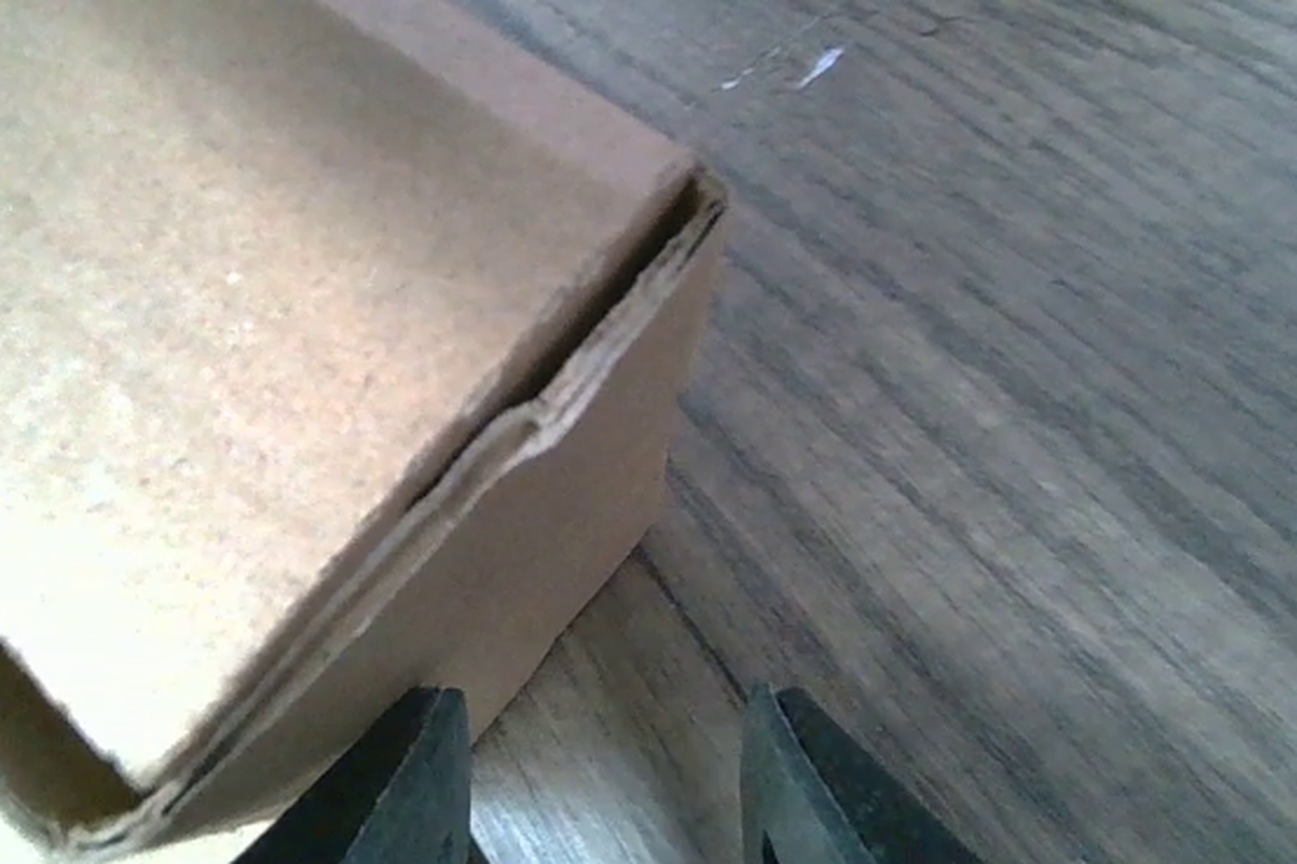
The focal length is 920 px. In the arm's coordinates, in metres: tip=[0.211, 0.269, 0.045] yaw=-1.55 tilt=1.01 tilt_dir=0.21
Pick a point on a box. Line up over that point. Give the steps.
Box: at (272, 307)
Going straight down, the gripper lands at: (603, 741)
Offset right in the image ≈ -0.005 m
Offset up in the image ≈ 0.016 m
Image right, in the arm's axes = (cos(yaw), sin(yaw)) = (cos(-1.55), sin(-1.55)) = (0.021, -1.000)
Image up, in the arm's axes = (-sin(yaw), cos(yaw)) = (1.000, 0.021)
Move = offset right * image right + offset up * image up = -0.005 * (0.021, -1.000) + 0.016 * (1.000, 0.021) = (0.016, 0.005) m
New position = tip + move = (0.211, 0.269) + (0.016, 0.005) = (0.227, 0.274) m
Length of the move = sqrt(0.016^2 + 0.005^2) = 0.017 m
Lined up before the move (within 0.02 m)? 0.017 < 0.02, so yes
